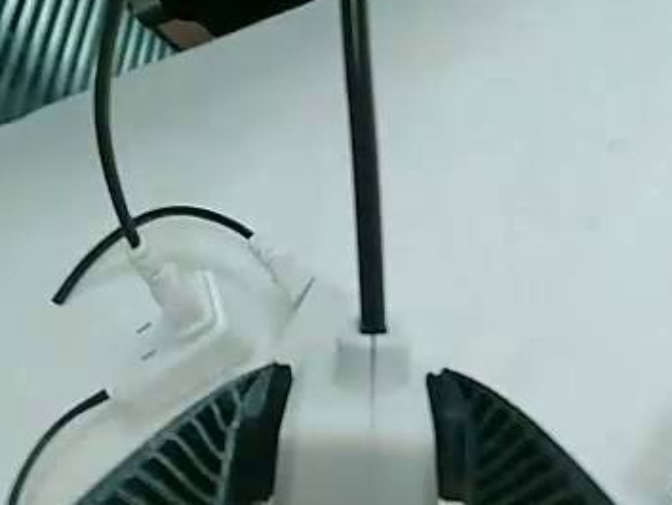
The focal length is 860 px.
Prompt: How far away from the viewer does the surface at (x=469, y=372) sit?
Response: The surface at (x=469, y=372) sits about 24.9cm away.

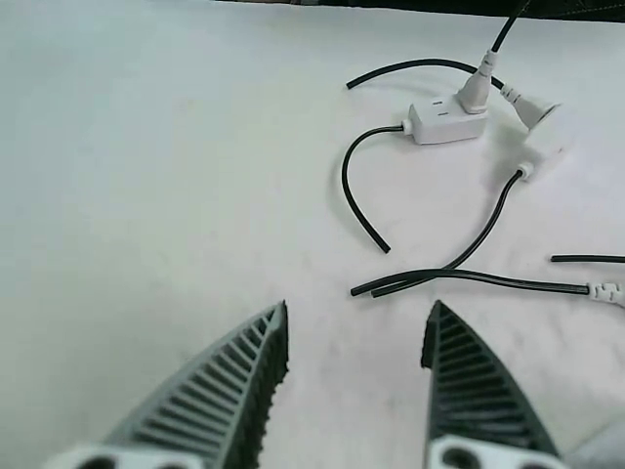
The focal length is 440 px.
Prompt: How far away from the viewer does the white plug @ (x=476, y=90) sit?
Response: The white plug @ (x=476, y=90) sits about 28.8cm away.

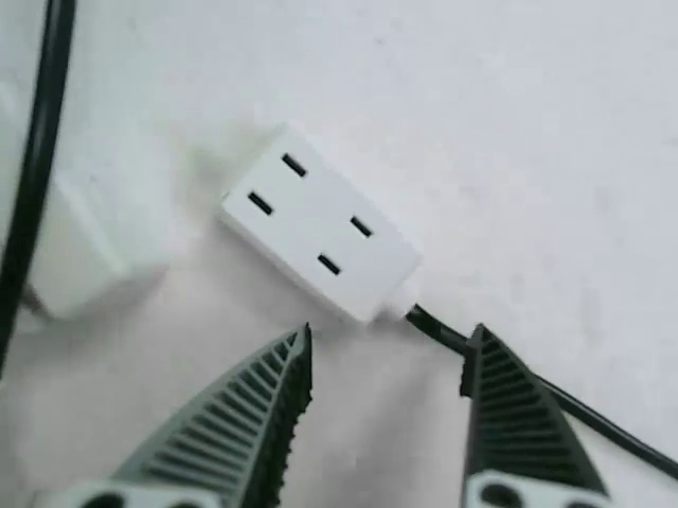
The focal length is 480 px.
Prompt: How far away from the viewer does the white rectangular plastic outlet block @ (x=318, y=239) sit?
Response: The white rectangular plastic outlet block @ (x=318, y=239) sits about 12.0cm away.

